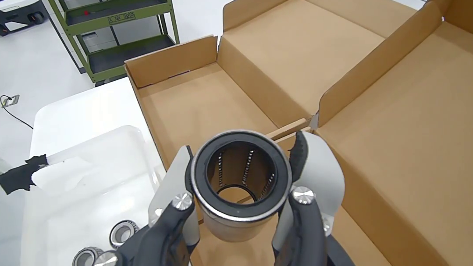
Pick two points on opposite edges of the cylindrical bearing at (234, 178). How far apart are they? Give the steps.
True size ≈ 4.8 cm
Endpoints: (202, 146), (271, 215)
Size in pixels = √((271 - 202)² + (215 - 146)²) = 98 px
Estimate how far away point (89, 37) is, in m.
1.441
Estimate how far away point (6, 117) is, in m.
1.308
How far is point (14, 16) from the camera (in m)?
2.103
